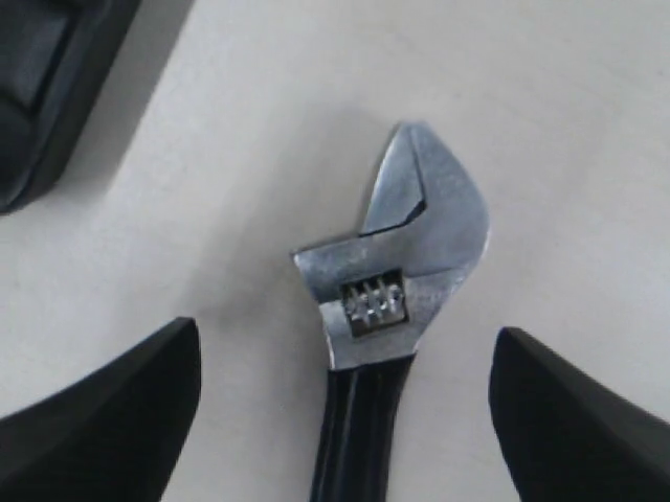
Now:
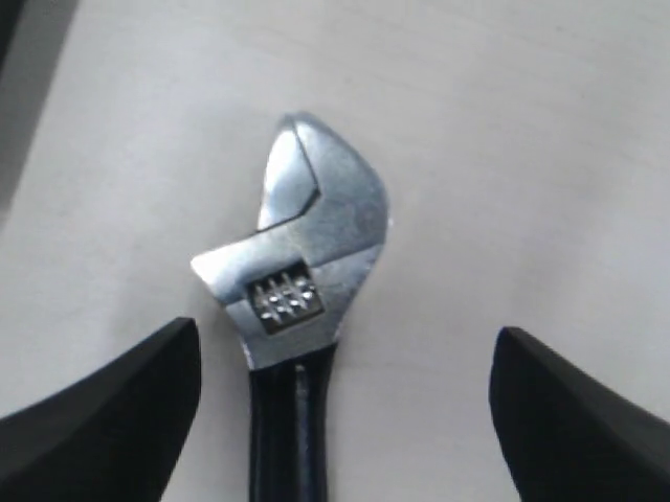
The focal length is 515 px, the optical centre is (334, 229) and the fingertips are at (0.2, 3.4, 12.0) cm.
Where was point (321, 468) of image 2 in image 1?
[384, 473]
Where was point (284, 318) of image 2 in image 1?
[371, 322]
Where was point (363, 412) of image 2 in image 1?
[429, 423]
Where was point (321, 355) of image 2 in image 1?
[399, 364]
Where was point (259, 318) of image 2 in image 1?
[348, 319]
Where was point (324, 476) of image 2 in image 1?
[385, 481]
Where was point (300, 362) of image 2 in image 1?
[379, 368]
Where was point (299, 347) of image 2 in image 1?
[381, 353]
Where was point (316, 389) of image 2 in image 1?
[388, 396]
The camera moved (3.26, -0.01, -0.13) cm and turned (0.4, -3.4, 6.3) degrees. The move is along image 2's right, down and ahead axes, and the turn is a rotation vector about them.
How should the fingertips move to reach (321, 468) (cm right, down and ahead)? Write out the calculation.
Match in image 1: (384, 473)
Lens distortion: small
With the camera's turn undone = (384, 473) rotated by (-0.4, 3.4, -6.3) degrees = (442, 471)
Parallax in x = 442 − 321 = 121 px
Pixels from centre = 442 − 334 = 108 px
Depth = (focal length × move right − pixels from centre × move ahead) / parallax = (515 × 3.26 − 108 × (-0.13)) / 121 = (1678.9 − (-14.04)) / 121 = 1692.94 / 121 = 14.0 cm
Right of the camera = (x − centre x) × depth / focal length = (321 − 334) × 14.0 / 515 = -0.4 cm
Down from the camera = (y − centre y) × depth / focal length = (468 − 229) × 14.0 / 515 = 6.5 cm
From the fingertips = (right, down, depth) − fingertips = (-0.4, 6.5, 14.0) − (0.2, 3.4, 12.0) = (-0.6, 3.1, 2.0) cm
Is that point where the fingertips would close? no
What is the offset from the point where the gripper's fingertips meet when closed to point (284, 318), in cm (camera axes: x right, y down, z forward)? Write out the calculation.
Match in image 1: (371, 322)
Lens distortion: small
With the camera's turn undone = (371, 322) rotated by (-0.4, 3.4, -6.3) degrees = (412, 320)
Parallax in x = 412 − 284 = 128 px
Pixels from centre = 412 − 334 = 78 px
Depth = (focal length × move right − pixels from centre × move ahead) / parallax = (515 × 3.26 − 78 × (-0.13)) / 128 = (1678.9 − (-10.14)) / 128 = 1689.04 / 128 = 13.2 cm
Right of the camera = (x − centre x) × depth / focal length = (284 − 334) × 13.2 / 515 = -1.3 cm
Down from the camera = (y − centre y) × depth / focal length = (318 − 229) × 13.2 / 515 = 2.3 cm
From the fingertips = (right, down, depth) − fingertips = (-1.3, 2.3, 13.2) − (0.2, 3.4, 12.0) = (-1.5, -1.1, 1.2) cm
Is that point where the fingertips would close? no
